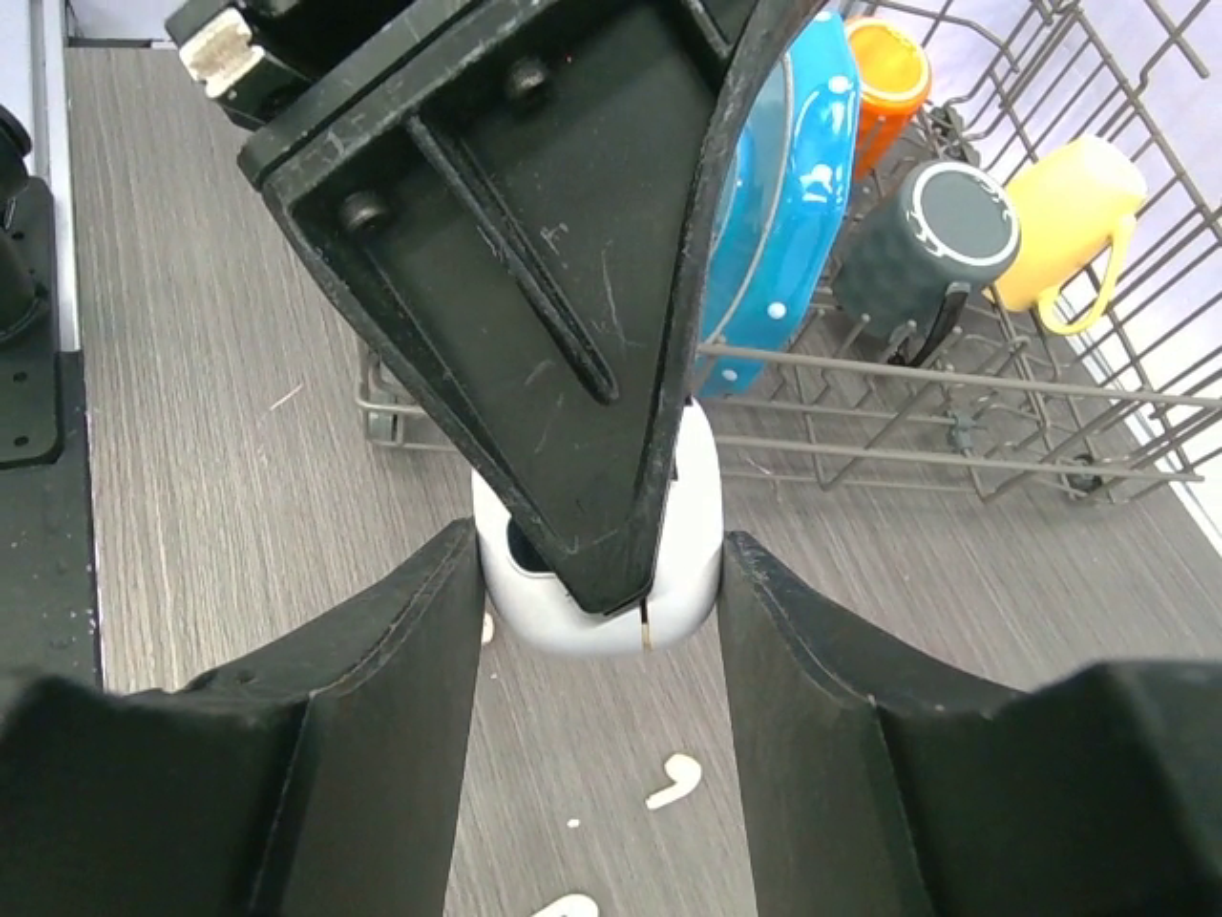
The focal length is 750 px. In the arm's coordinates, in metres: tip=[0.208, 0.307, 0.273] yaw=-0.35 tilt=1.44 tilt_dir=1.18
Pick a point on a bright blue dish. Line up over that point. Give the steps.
Bright blue dish: pixel (793, 172)
Where the gripper would land: (599, 547)
Error right in the image ≈ 0.087 m
Error up in the image ≈ 0.194 m
Image right, in the arm's axes = (cos(yaw), sin(yaw)) = (cos(-0.35), sin(-0.35)) = (0.939, -0.343)
Image up, in the arm's axes = (-sin(yaw), cos(yaw)) = (0.343, 0.939)
Move = error right · image right + error up · image up = 0.087 · (0.939, -0.343) + 0.194 · (0.343, 0.939) = (0.148, 0.152) m
Goal = tip + move = (0.208, 0.307) + (0.148, 0.152) = (0.356, 0.459) m
Distance to move = √(0.148² + 0.152²) = 0.212 m
Lined up already (within 0.02 m)? 0.212 ≥ 0.02, so no
